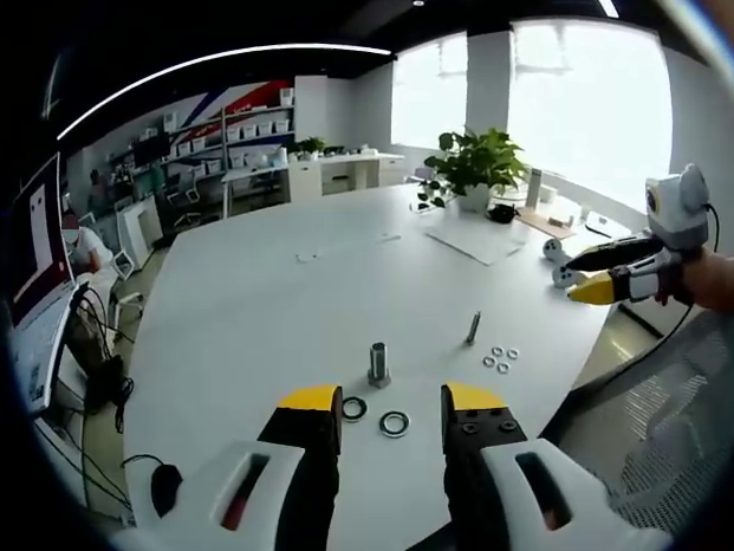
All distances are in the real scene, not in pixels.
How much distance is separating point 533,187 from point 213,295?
1326 millimetres

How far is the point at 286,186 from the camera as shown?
319.5cm

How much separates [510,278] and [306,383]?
485 millimetres

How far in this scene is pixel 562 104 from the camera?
1443 mm

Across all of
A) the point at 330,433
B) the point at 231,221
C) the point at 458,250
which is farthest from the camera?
the point at 231,221

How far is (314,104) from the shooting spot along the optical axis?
178.64 inches

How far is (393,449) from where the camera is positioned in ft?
0.758

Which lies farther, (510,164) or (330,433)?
(510,164)

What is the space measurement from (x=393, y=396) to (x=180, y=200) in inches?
200.89

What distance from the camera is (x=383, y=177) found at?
3.331 m

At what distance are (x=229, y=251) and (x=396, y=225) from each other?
542 mm

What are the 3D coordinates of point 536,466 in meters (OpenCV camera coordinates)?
(0.046, 0.054, 0.042)

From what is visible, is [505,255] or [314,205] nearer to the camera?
[505,255]

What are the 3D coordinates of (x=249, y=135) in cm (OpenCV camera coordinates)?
(-248.9, -287.8, 420.1)

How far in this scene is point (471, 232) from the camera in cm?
75.0

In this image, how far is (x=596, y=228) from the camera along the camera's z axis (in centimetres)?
87.7

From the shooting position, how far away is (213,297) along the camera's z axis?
19.18 inches
